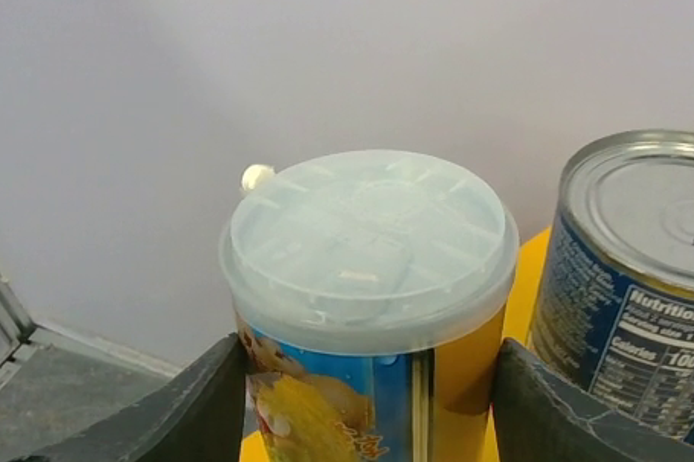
The estimated width of the white lid seen at [366, 253] is six centimetres.
In this image, the depth of the white lid seen at [366, 253] is roughly twelve centimetres.
